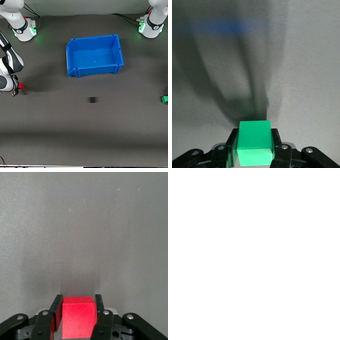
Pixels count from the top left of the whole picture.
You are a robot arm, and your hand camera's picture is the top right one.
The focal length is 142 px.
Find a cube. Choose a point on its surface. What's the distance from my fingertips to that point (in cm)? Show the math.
Where the fingertips would meet: pixel (255, 142), depth ≈ 16.4 cm
Cube: pixel (254, 142), depth ≈ 13.7 cm
Forward = object depth − fingertip depth = 13.7 − 16.4 = -2.7 cm
Right of the fingertips ≈ 0.0 cm
Down from the fingertips ≈ -1.1 cm
Total distance = √(forward² + right² + down²) = √((-2.7)² + 0.0² + (-1.1)²) = 2.9 cm
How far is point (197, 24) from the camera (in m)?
0.101
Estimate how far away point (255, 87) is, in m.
0.141
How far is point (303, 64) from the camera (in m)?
0.131
